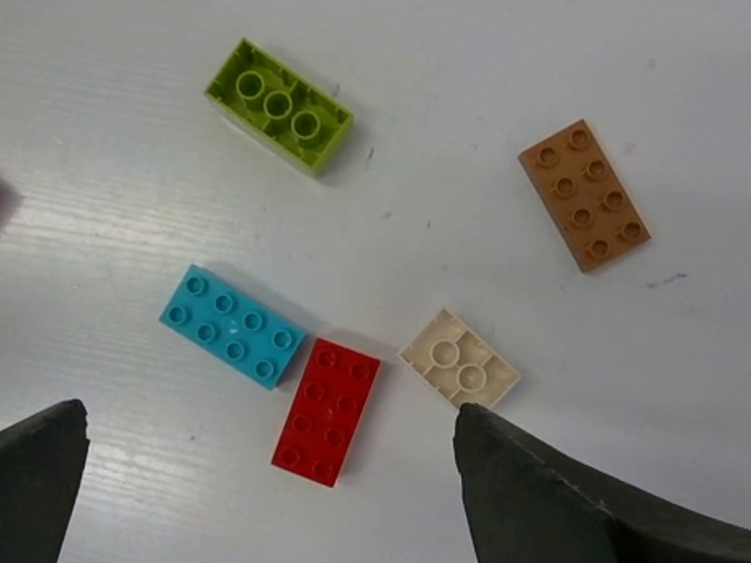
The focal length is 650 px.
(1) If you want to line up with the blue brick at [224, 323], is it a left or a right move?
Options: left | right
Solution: left
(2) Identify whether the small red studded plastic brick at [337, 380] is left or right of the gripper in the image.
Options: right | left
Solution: right
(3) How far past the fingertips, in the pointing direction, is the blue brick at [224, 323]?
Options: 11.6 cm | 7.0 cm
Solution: 11.6 cm
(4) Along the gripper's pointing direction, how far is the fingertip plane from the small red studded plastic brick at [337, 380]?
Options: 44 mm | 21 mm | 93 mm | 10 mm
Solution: 93 mm
